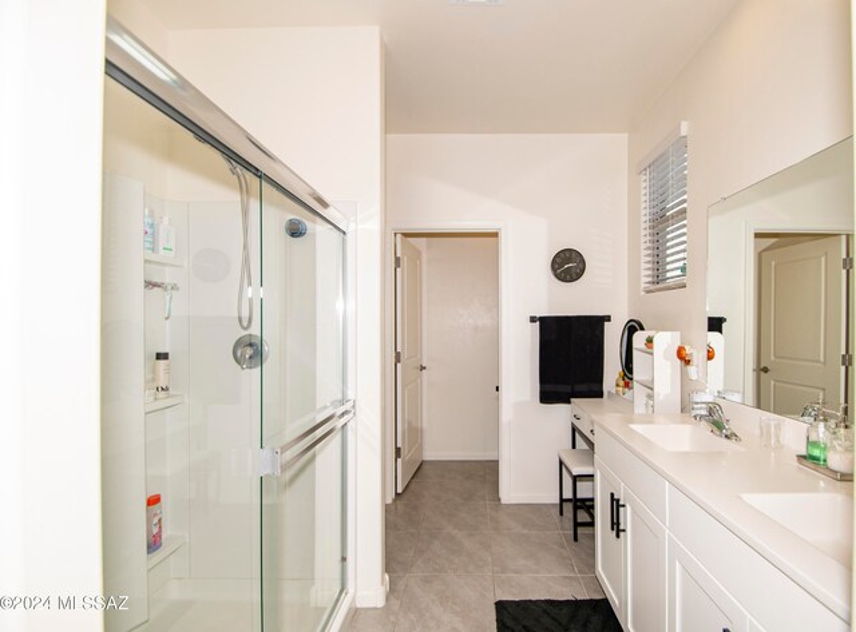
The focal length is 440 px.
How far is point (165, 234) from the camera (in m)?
1.54
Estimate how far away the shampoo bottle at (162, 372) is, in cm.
148.8
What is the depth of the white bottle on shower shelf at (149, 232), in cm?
147.9
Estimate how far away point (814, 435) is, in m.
1.38
